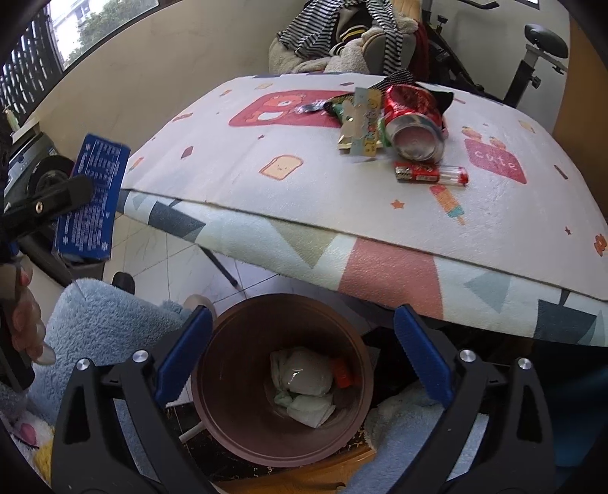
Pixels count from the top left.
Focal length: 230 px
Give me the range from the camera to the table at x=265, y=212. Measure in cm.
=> 22.2 centimetres
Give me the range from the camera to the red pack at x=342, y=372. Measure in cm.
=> 42.2 centimetres
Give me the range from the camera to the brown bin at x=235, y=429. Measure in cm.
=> 27.7 centimetres
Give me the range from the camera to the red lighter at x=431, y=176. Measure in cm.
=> 20.5 centimetres
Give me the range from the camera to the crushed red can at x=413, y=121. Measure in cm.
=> 18.3 centimetres
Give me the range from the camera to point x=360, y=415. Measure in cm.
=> 22.4 centimetres
